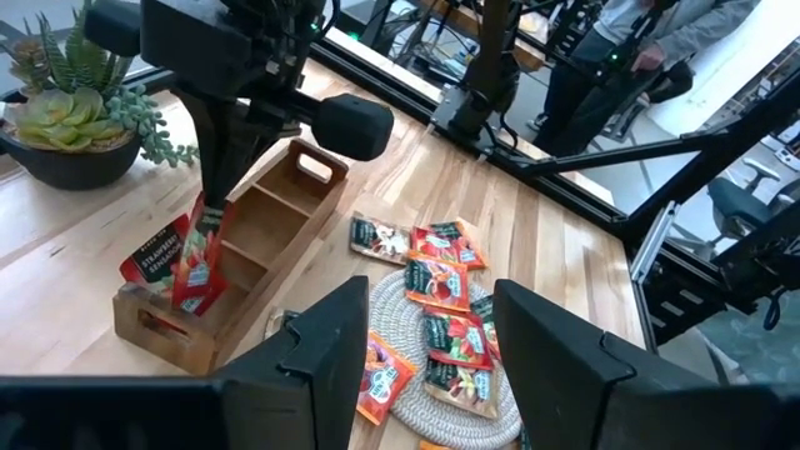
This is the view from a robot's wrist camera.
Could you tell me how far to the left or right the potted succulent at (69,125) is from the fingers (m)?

left 0.269

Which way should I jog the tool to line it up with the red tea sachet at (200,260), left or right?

left

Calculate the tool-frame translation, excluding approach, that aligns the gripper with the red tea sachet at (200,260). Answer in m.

left 0.156, then down 0.065

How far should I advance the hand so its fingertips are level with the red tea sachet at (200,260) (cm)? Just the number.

16.8

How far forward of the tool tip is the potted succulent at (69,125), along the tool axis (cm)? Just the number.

22.0

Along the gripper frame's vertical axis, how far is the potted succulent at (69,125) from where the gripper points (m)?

up 0.025

